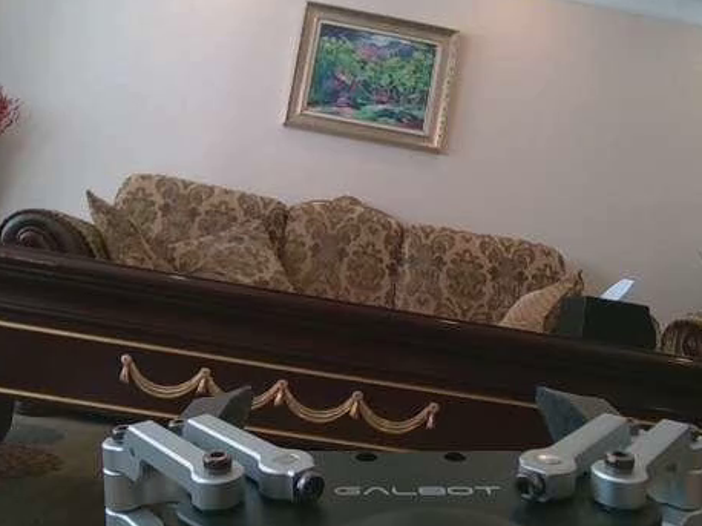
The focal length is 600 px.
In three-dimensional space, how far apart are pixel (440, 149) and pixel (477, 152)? 0.6 feet
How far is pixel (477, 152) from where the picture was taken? 9.8 feet
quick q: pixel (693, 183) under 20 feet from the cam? Yes
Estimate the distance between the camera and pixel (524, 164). 9.8 feet
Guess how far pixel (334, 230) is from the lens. 8.7 feet
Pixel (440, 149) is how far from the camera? 9.8 feet
